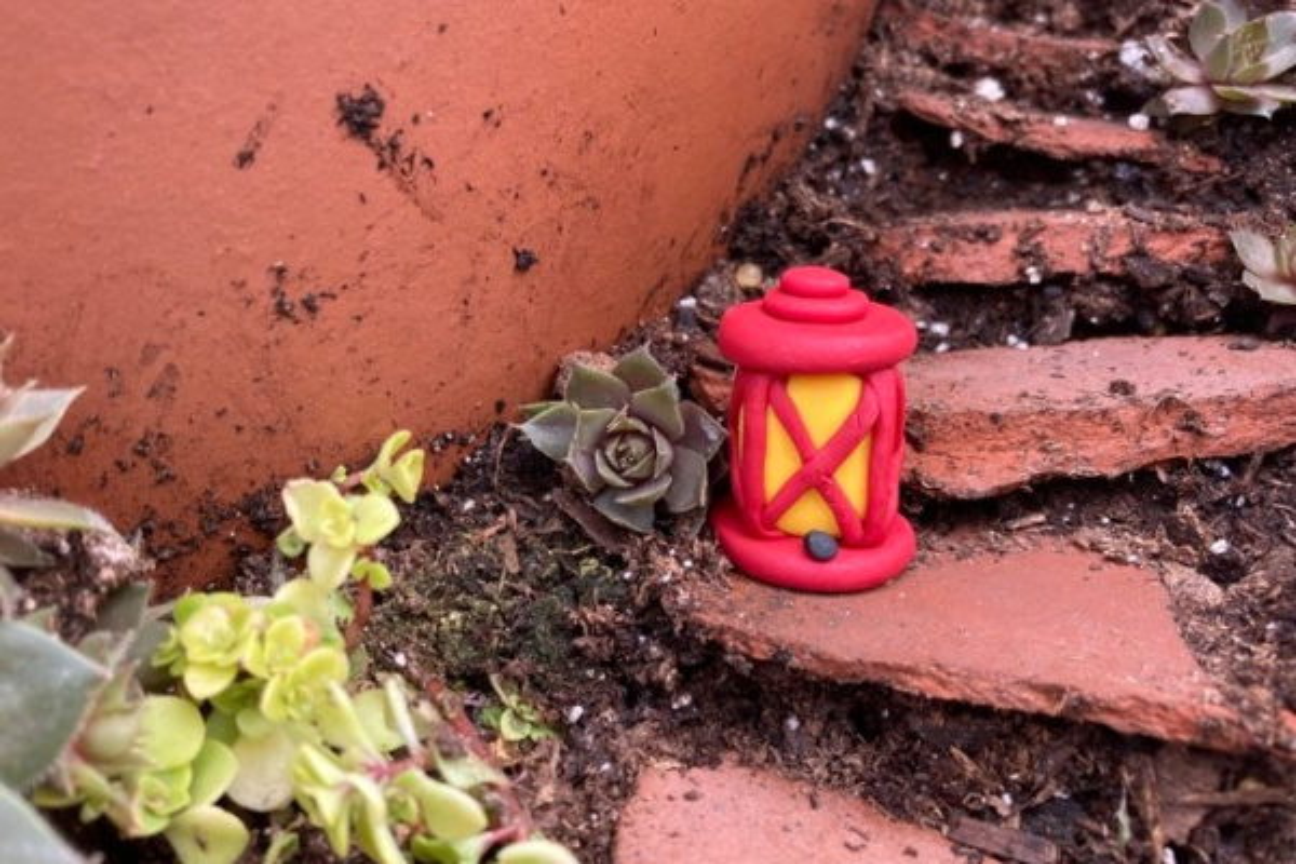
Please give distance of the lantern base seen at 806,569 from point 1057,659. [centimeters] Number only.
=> 3.4
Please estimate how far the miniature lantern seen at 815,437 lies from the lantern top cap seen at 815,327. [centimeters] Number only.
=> 1.4
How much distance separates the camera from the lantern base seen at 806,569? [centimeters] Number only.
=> 26.9
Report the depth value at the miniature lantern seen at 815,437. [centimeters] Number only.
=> 26.7
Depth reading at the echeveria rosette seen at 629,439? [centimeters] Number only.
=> 27.4
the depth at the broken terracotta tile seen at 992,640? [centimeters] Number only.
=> 25.8
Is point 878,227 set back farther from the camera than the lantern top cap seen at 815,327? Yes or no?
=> yes
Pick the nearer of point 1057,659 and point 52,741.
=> point 52,741
